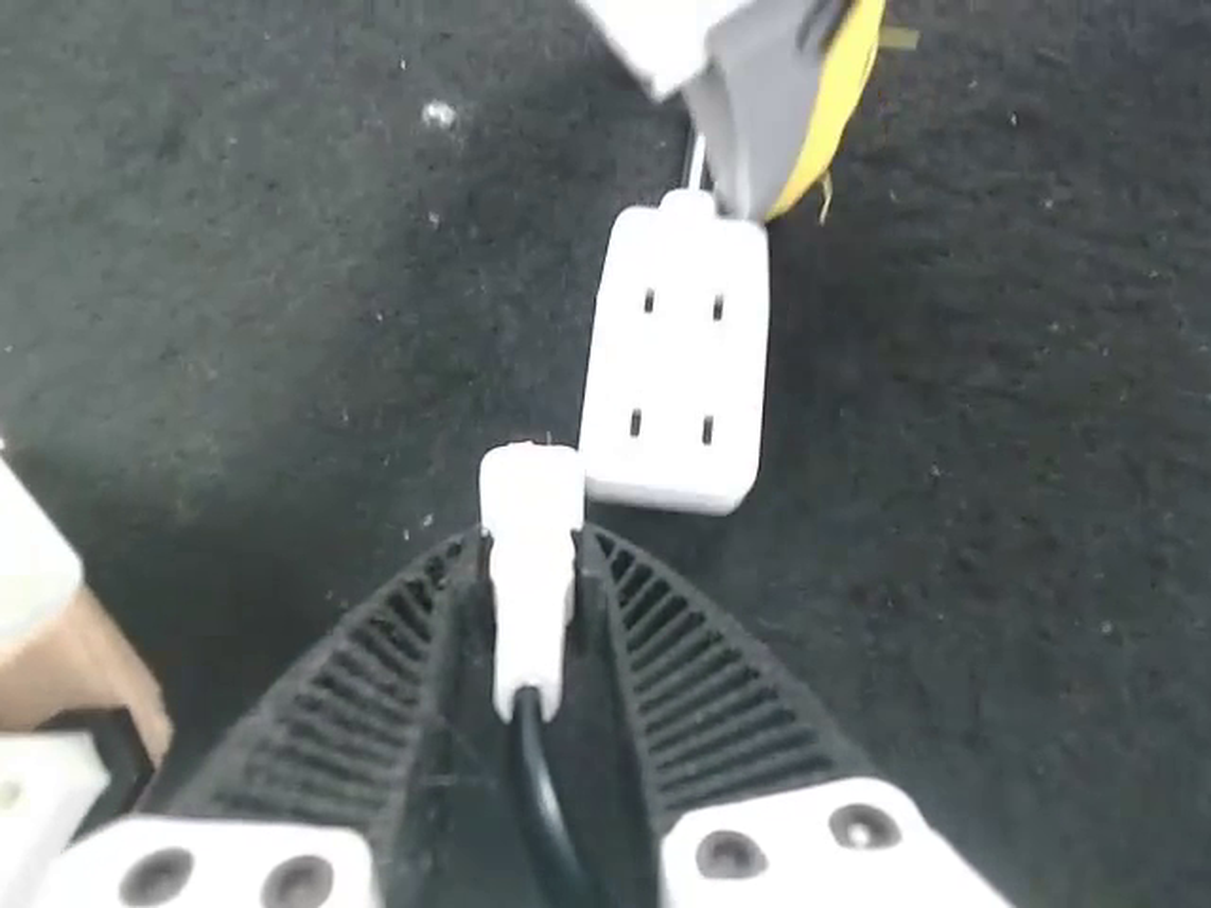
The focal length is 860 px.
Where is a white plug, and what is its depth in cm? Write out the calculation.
Location: (532, 507)
Edges: (531, 443), (531, 687)
Apparent size = 687 - 443 = 244 px
True size ≈ 3.4 cm
Depth = focal length * true size / apparent size = 860 * 3.4 / 244 = 12.0 cm
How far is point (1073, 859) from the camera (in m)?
0.144
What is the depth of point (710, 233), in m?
0.149
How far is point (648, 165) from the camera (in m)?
0.171
